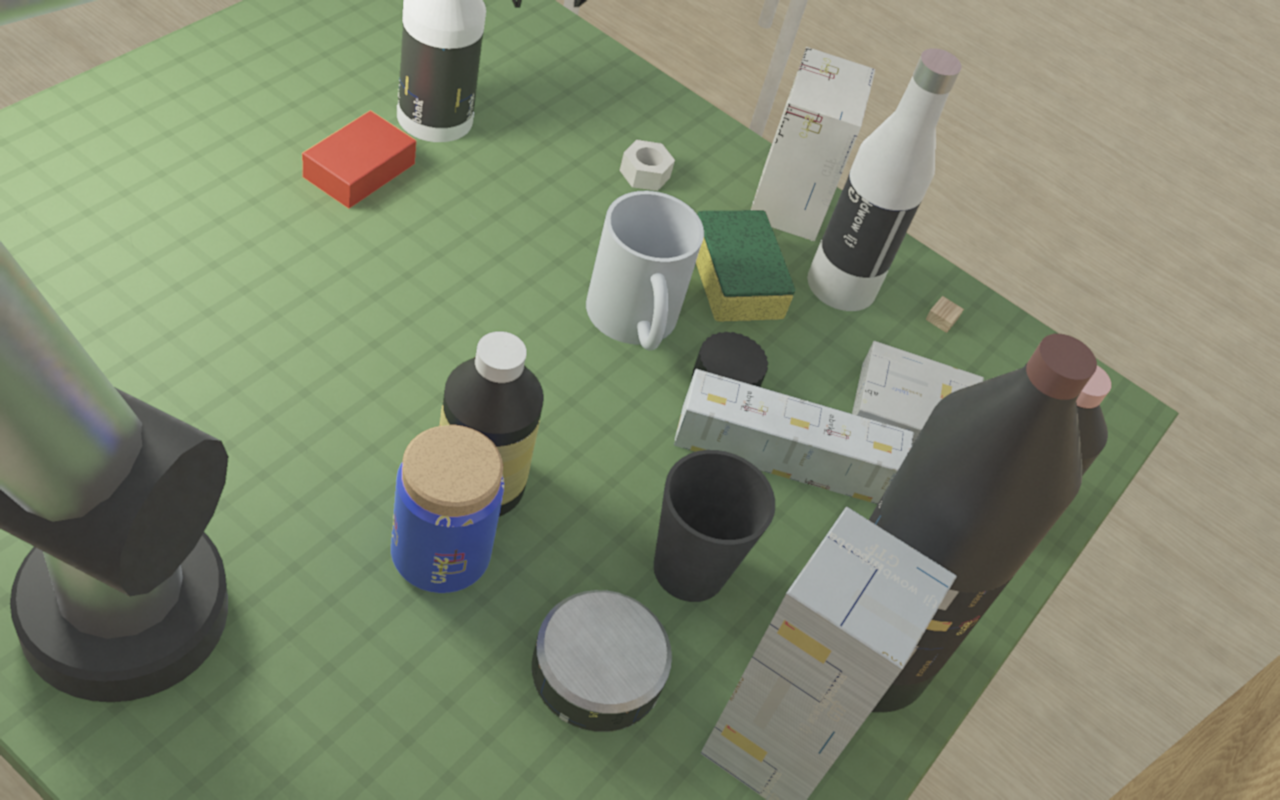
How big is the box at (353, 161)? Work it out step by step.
Real size ≈ 8.4 cm
Endpoints: (317, 186), (400, 130)
Size in pixels = √((400 - 317)² + (186 - 130)²) = 100 px
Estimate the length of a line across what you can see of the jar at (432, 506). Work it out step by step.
Real size ≈ 6.3 cm
Endpoints: (395, 502), (498, 515)
Size in pixels = √((498 - 395)² + (515 - 502)²) = 104 px
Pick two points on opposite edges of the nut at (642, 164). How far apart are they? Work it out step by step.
Real size ≈ 4.2 cm
Endpoints: (623, 160), (671, 171)
Size in pixels = √((671 - 623)² + (171 - 160)²) = 49 px
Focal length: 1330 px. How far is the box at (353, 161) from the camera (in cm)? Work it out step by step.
Distance = focal length × real size / size in pixels = 1330 × 8.4 / 100 = 111.7 cm
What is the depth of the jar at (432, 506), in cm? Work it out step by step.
Distance = focal length × real size / size in pixels = 1330 × 6.3 / 104 = 80.6 cm
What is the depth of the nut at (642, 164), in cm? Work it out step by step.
Distance = focal length × real size / size in pixels = 1330 × 4.2 / 49 = 114.0 cm
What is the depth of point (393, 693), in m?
0.814
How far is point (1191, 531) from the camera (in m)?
2.105
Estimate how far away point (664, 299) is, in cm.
95.8
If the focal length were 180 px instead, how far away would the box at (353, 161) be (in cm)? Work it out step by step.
Distance = focal length × real size / size in pixels = 180 × 8.4 / 100 = 15.1 cm
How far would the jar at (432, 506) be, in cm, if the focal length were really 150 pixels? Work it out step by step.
Distance = focal length × real size / size in pixels = 150 × 6.3 / 104 = 9.1 cm
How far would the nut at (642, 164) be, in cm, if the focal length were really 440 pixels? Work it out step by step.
Distance = focal length × real size / size in pixels = 440 × 4.2 / 49 = 37.7 cm
